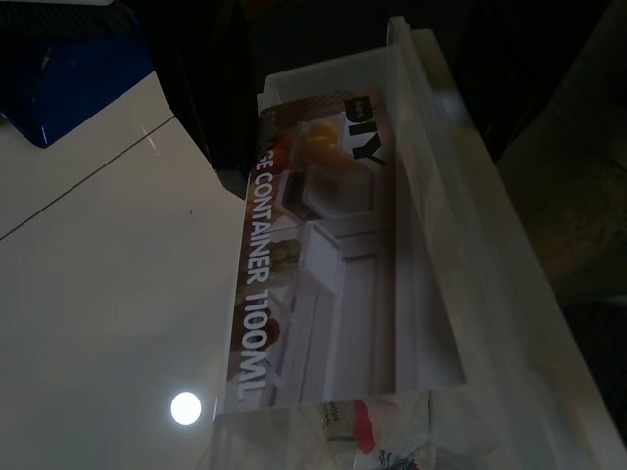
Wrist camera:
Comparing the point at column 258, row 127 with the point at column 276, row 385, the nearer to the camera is the point at column 276, row 385.
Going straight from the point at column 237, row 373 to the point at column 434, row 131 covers 0.060 m.
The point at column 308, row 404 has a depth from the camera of 0.071 m.
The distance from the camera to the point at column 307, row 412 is 0.071 m.
